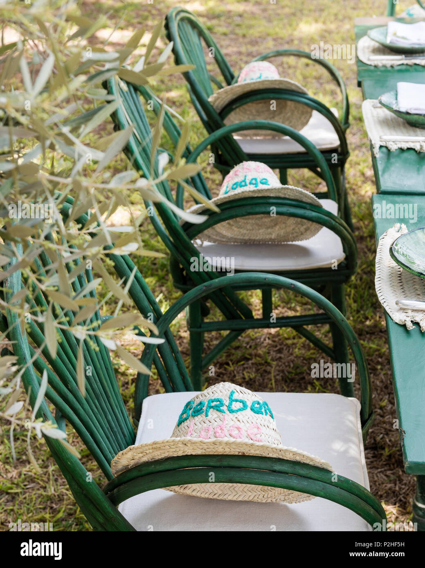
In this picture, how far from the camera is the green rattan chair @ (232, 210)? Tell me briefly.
Somewhere near 2.14 m.

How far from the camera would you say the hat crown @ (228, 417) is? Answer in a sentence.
The depth is 1.56 m.

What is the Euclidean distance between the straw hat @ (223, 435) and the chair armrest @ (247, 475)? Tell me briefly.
Estimated: 0.12 m.

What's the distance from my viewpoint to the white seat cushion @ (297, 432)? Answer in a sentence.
It's about 1.82 m away.

